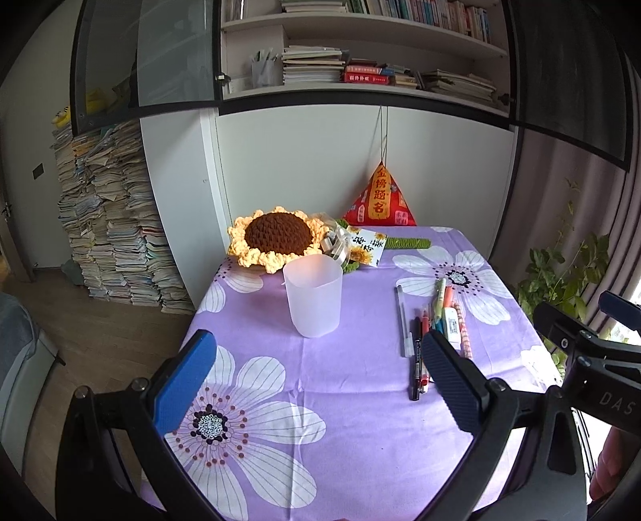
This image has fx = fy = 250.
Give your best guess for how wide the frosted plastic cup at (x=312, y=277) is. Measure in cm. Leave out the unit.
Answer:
6.9
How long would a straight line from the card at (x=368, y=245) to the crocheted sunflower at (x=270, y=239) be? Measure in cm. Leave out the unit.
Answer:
19.4
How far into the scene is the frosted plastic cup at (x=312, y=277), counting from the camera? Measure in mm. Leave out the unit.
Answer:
342
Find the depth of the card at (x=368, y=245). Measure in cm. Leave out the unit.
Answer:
49.0
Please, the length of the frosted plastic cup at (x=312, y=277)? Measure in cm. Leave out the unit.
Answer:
11.4
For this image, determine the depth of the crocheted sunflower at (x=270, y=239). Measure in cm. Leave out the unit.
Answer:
44.2
